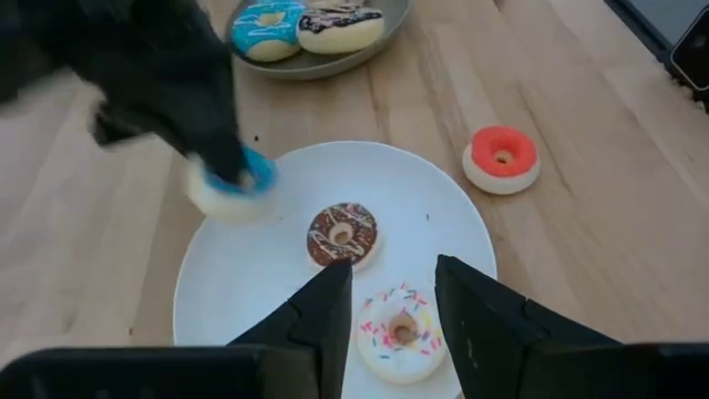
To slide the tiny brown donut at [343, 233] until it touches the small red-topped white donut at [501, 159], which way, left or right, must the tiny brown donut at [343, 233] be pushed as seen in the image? right
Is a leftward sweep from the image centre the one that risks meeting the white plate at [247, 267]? yes
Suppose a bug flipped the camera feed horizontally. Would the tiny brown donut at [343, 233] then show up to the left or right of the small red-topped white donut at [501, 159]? right
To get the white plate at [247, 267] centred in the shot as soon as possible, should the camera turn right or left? left
